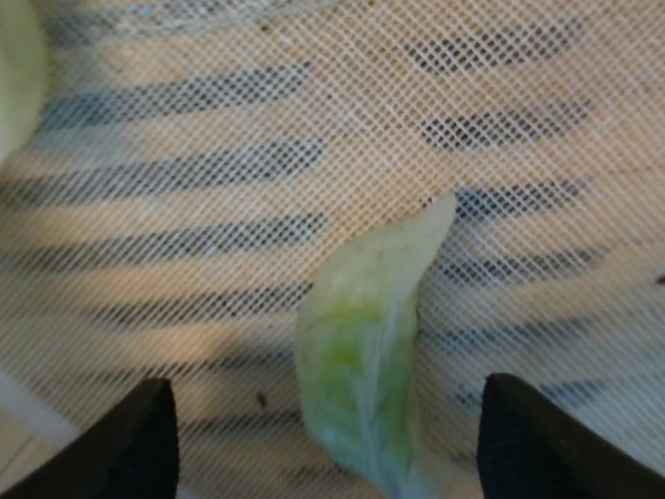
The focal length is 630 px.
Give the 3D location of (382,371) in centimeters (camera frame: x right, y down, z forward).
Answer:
(1.0, 2.5, 12.6)

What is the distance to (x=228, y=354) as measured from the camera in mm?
136

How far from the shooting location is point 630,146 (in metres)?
0.121

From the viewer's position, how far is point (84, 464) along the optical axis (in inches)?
3.28

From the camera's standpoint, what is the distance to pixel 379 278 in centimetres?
12.3

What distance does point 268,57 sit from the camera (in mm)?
118

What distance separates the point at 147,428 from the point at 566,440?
63 millimetres

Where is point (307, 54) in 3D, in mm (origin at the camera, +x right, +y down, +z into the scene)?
(-5, -36, 118)

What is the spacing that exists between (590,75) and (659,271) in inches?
1.66

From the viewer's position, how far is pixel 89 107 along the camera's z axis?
0.121 metres

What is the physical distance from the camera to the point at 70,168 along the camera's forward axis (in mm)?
124

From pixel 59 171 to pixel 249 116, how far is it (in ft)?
0.131

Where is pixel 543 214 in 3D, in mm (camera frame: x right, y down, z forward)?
(42, -7, 126)

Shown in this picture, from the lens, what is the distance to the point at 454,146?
0.123 meters

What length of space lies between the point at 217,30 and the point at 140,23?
0.014 meters

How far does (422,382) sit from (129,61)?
0.088 m

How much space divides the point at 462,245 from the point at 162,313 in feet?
0.212

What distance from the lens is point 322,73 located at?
0.391 ft
